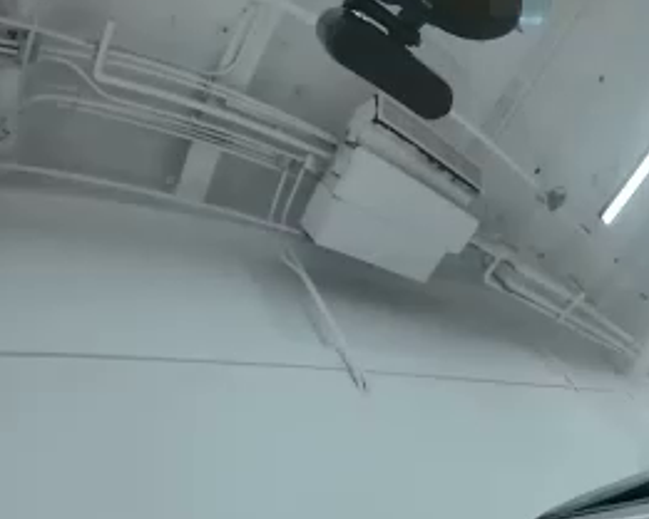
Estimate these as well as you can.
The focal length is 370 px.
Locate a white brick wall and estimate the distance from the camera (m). I can't see the white brick wall here.
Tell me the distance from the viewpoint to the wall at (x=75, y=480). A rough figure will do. I'd estimate 0.6 metres.
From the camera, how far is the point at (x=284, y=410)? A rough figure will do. I'd estimate 1.1 metres.
